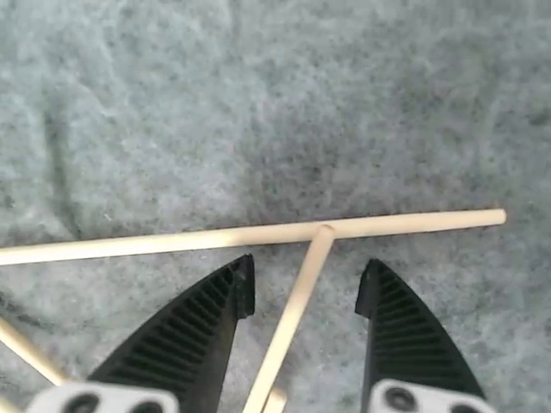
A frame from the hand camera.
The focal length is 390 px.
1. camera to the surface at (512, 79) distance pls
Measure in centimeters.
Approximately 10.7 cm
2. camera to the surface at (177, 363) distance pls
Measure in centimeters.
Approximately 8.5 cm
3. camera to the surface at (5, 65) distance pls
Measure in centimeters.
Approximately 12.1 cm
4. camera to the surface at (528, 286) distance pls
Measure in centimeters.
Approximately 11.8 cm
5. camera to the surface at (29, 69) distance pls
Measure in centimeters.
Approximately 12.1 cm
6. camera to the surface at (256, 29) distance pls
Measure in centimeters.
Approximately 11.1 cm
